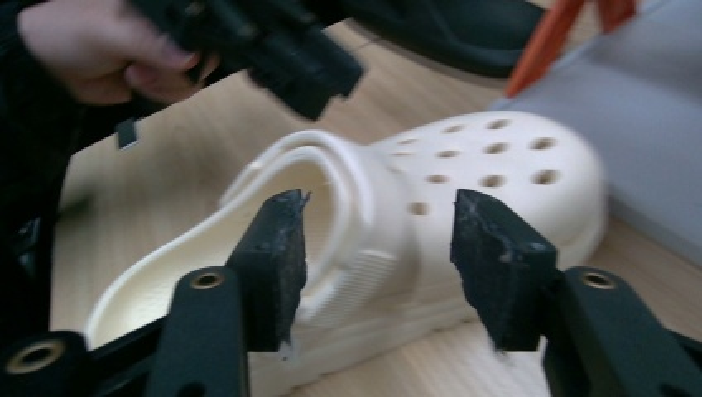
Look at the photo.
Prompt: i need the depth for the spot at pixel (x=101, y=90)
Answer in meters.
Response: The spot at pixel (x=101, y=90) sits 0.227 meters from the camera.

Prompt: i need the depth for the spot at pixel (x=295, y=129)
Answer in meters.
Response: The spot at pixel (x=295, y=129) sits 0.314 meters from the camera.

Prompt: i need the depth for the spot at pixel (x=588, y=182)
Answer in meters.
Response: The spot at pixel (x=588, y=182) sits 0.165 meters from the camera.

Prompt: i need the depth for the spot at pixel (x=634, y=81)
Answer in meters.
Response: The spot at pixel (x=634, y=81) sits 0.252 meters from the camera.

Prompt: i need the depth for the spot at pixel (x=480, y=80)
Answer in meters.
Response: The spot at pixel (x=480, y=80) sits 0.301 meters from the camera.

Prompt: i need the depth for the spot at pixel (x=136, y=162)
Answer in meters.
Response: The spot at pixel (x=136, y=162) sits 0.337 meters from the camera.

